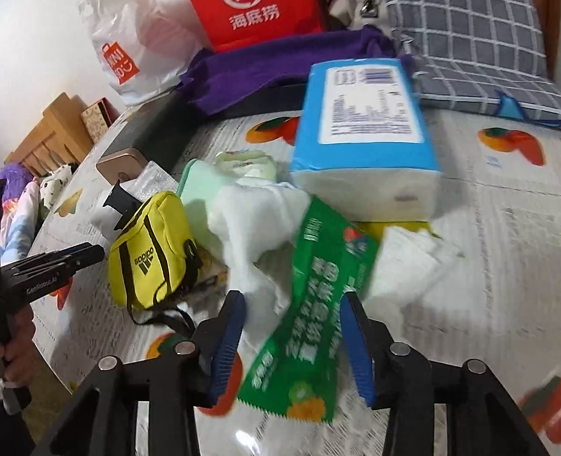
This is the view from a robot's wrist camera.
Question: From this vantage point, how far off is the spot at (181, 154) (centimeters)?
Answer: About 30.6cm from the camera.

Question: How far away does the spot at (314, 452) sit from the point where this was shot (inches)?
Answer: Its depth is about 4.2in.

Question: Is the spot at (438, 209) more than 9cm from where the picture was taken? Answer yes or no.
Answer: Yes.

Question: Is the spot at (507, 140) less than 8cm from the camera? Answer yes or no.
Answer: No.

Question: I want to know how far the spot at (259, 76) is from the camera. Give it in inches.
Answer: Roughly 14.7in.

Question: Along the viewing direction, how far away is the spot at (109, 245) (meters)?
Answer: The depth is 0.254m.

